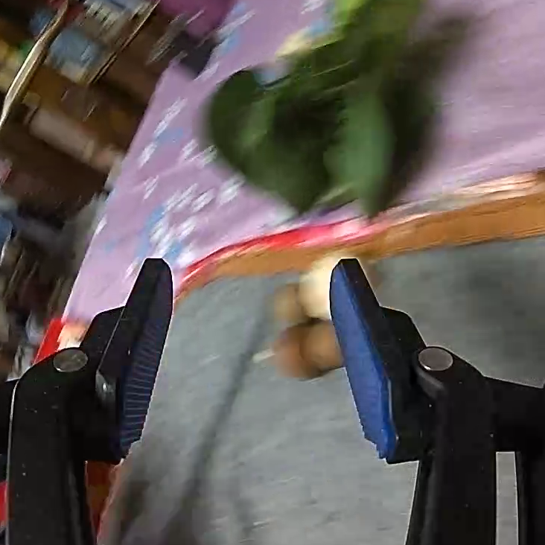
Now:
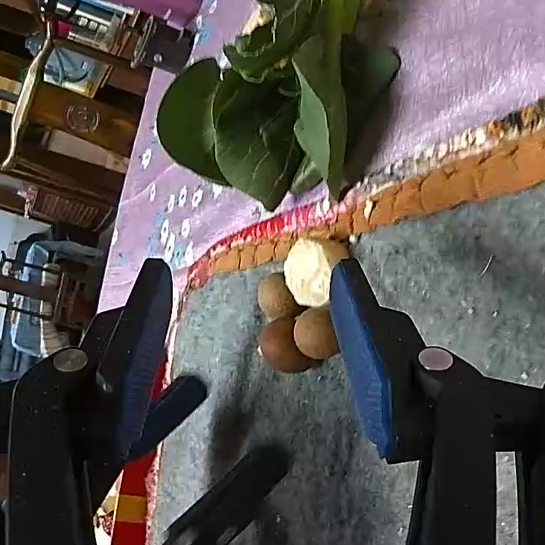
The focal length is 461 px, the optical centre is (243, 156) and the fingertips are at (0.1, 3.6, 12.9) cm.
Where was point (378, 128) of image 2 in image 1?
[418, 162]
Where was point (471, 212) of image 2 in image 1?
[498, 248]
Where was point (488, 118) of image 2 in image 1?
[524, 168]
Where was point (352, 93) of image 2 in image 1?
[396, 127]
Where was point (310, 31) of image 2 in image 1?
[371, 61]
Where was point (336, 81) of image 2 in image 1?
[382, 113]
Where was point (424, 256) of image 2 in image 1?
[447, 283]
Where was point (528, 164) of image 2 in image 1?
out of view
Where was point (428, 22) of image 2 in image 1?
[473, 75]
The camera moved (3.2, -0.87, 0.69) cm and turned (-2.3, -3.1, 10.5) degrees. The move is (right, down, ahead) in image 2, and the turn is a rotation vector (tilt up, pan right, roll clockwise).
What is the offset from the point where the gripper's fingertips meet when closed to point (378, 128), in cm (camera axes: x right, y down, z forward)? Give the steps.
In image 1: (418, 162)
Lens distortion: small
Without the rotation = (418, 162) rotated by (2.3, 3.1, -10.5) degrees = (444, 108)
Parallax in x = 444 - 378 = 66 px
Pixels from centre = 444 - 243 = 201 px
Depth = (focal length * move right - pixels from centre * move ahead) / parallax = (461 * 3.2 - 201 * 0.69) / 66 = (1475.2 - 138.69) / 66 = 1336.51 / 66 = 20.3 cm
Right of the camera: about 6.1 cm
Down from the camera: about -1.3 cm
From the fingertips = (right, down, depth) - fingertips = (6.1, -1.3, 20.3) - (0.1, 3.6, 12.9) = (6.0, -4.9, 7.4) cm
Between the fingers? no
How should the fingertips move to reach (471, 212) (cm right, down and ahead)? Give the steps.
In image 1: (498, 248)
Lens distortion: too large to triangulate
Depth: about 14.0 cm
Right of the camera: about 7.6 cm
Down from the camera: about 1.9 cm
From the fingertips = (right, down, depth) - fingertips = (7.6, 1.9, 14.0) - (0.1, 3.6, 12.9) = (7.5, -1.7, 1.1) cm
Between the fingers? no
